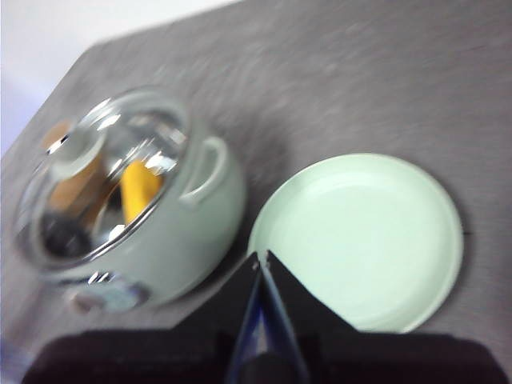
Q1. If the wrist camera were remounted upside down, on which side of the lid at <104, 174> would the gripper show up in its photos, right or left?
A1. left

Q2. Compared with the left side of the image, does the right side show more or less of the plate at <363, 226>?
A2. more

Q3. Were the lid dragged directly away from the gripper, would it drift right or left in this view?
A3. left

